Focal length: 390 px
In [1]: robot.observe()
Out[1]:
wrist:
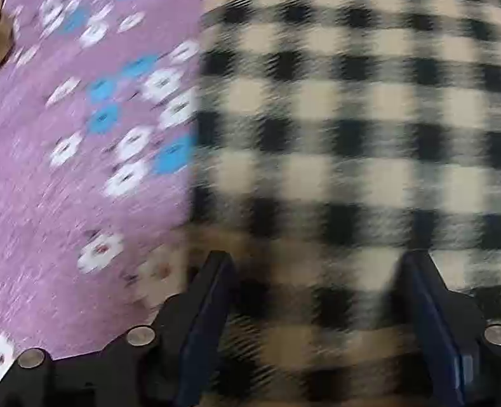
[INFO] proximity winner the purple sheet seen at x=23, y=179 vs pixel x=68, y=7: purple sheet seen at x=23, y=179
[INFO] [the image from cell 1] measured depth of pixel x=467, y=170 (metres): 0.108
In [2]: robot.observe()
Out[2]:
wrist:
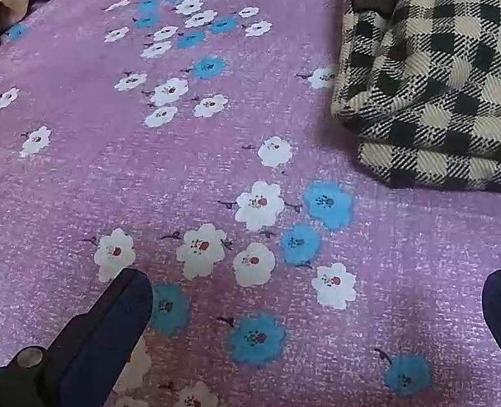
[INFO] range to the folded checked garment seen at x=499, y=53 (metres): 0.159
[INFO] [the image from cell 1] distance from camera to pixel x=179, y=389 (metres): 0.074
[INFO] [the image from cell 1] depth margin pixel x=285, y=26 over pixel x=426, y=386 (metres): 0.051
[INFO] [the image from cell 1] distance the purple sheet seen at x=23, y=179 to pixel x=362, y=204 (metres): 0.193
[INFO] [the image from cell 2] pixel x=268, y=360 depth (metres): 0.144
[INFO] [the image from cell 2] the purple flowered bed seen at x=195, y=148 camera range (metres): 0.214
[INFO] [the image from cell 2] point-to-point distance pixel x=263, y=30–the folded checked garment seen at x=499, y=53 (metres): 0.173
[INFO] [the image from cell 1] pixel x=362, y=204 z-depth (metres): 0.115
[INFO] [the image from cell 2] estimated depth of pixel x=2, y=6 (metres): 0.307
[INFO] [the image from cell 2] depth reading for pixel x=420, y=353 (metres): 0.135
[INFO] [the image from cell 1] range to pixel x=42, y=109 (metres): 0.235
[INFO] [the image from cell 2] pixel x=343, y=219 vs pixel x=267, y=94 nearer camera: pixel x=343, y=219
